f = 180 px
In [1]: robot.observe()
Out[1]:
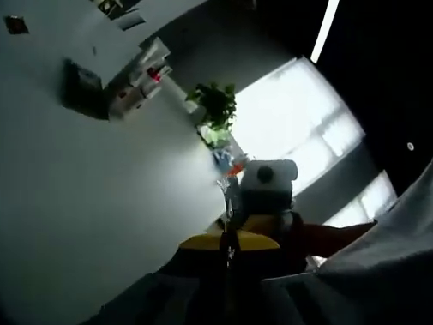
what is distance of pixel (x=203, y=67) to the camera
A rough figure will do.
around 2691 millimeters
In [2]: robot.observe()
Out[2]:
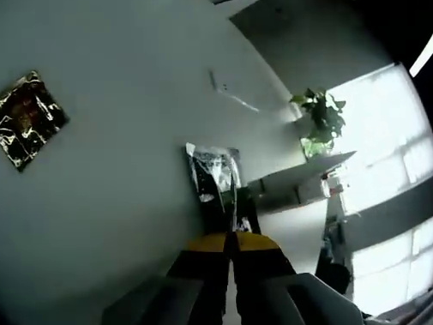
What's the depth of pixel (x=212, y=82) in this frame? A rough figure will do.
around 320 millimeters
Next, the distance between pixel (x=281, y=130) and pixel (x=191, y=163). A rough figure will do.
around 546 millimeters
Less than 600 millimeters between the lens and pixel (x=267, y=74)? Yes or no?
no
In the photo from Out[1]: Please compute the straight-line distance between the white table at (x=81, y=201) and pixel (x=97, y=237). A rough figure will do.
around 49 millimeters
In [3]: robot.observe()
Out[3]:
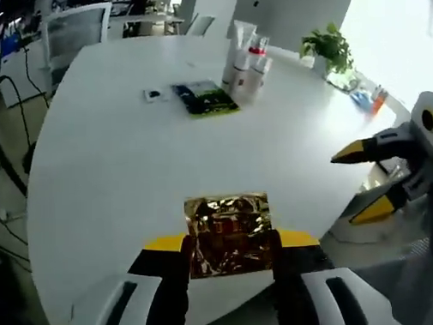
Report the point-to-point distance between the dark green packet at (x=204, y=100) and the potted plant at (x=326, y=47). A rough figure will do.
around 997 millimeters
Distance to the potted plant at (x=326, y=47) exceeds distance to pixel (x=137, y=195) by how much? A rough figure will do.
around 594 millimeters
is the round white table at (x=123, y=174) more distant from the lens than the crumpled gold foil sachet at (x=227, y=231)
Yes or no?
yes
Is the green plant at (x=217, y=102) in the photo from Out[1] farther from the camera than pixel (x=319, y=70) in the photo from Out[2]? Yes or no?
no
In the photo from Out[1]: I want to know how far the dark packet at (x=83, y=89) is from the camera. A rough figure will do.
around 273 millimeters
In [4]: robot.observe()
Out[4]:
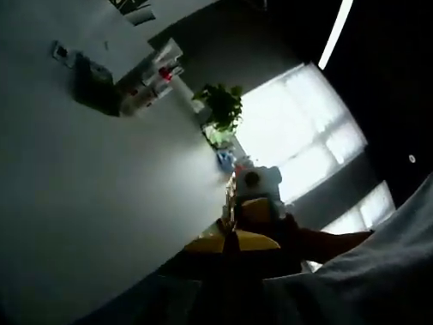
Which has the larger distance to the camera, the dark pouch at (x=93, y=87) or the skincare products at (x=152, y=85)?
the skincare products
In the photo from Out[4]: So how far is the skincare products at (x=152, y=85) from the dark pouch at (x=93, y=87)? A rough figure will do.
around 136 millimeters
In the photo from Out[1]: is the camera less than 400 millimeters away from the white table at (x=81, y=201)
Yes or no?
yes
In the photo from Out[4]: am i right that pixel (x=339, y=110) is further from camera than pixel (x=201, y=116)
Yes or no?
yes
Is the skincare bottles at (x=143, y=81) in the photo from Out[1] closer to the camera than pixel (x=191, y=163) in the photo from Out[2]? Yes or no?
no
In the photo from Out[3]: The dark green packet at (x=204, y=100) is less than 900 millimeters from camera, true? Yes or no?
yes
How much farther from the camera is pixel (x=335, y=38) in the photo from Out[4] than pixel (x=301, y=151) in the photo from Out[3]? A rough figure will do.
1082 millimeters
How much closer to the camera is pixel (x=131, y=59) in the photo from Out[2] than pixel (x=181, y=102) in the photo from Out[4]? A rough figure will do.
858 millimeters
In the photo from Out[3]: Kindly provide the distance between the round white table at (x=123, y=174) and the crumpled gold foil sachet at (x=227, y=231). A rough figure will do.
around 173 millimeters
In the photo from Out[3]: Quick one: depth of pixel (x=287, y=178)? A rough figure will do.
around 274 millimeters
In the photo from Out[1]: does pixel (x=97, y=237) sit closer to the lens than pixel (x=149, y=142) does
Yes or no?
yes
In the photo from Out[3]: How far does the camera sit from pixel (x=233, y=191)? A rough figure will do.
around 243 millimeters
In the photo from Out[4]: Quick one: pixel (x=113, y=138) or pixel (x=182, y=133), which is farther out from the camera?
pixel (x=182, y=133)
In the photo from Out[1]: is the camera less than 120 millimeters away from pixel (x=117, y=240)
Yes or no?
no
